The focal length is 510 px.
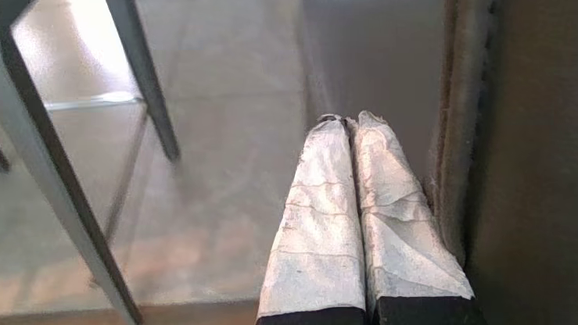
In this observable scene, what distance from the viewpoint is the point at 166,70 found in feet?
4.968

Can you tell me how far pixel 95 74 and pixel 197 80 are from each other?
1.052ft

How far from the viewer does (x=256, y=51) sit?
1548mm

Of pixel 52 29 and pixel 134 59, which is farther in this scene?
pixel 52 29

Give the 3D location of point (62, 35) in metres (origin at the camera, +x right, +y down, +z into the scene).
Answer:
(-0.760, -0.428, 1.728)

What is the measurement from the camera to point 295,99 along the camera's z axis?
136.2 centimetres

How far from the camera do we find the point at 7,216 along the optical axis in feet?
3.687

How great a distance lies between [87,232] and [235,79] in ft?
2.648

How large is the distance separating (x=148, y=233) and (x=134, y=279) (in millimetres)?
110

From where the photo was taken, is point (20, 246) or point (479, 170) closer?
point (479, 170)

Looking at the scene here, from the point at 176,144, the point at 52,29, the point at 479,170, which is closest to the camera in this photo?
the point at 479,170

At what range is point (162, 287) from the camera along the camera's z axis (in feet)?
3.147

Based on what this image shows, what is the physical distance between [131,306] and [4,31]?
504mm

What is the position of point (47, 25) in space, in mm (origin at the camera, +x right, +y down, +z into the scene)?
(-836, -477, 1785)

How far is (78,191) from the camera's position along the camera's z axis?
704mm

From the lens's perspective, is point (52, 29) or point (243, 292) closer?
point (243, 292)

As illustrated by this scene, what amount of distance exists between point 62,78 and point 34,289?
75.8 cm

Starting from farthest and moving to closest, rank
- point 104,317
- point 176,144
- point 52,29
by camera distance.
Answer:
point 52,29, point 176,144, point 104,317

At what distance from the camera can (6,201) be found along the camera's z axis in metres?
1.161

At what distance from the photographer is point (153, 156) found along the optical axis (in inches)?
48.61

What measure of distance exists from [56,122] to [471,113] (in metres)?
1.438

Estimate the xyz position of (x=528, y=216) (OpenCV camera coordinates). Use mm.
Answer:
(40, 9, 84)

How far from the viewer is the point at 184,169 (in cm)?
119.3
